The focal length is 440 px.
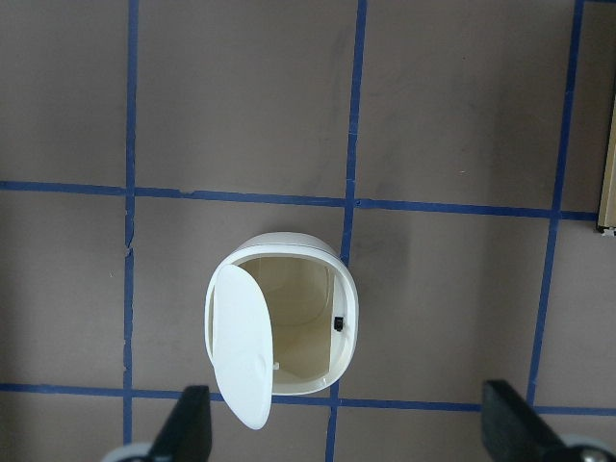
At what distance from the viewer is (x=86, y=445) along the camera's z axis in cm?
52.9

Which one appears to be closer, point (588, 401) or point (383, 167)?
point (383, 167)

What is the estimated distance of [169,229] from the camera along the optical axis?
495mm

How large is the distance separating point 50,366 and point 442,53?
1.853ft

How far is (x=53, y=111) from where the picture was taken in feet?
1.550

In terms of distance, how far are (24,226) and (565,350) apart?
637 mm

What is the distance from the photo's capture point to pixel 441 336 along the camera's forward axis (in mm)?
520

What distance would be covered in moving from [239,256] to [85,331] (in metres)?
0.266

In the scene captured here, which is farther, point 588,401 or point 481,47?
point 588,401

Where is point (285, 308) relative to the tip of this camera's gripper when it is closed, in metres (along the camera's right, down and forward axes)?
(-0.042, 0.029, 0.330)

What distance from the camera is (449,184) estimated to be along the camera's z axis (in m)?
0.496

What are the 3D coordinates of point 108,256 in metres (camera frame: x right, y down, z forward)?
(-0.230, 0.032, 0.498)

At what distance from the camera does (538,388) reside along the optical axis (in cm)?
53.2

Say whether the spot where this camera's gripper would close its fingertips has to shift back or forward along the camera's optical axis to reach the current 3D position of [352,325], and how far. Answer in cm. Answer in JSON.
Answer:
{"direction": "forward", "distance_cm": 21.4}

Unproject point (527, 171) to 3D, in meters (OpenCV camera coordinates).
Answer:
(0.239, -0.063, 0.495)

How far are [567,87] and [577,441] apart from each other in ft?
1.384

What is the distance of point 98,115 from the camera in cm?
47.4

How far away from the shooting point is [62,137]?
47.7 centimetres

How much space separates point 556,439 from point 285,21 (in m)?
0.456

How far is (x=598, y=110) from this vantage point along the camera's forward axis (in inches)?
19.19

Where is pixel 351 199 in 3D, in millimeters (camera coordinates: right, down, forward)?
(42, -32, 495)

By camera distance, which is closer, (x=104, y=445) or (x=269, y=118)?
(x=269, y=118)

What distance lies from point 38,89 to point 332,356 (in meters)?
0.410

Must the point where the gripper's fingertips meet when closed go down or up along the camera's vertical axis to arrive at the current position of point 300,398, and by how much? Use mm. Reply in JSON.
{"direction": "down", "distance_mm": 142}

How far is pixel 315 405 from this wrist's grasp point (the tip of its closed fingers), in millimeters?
398
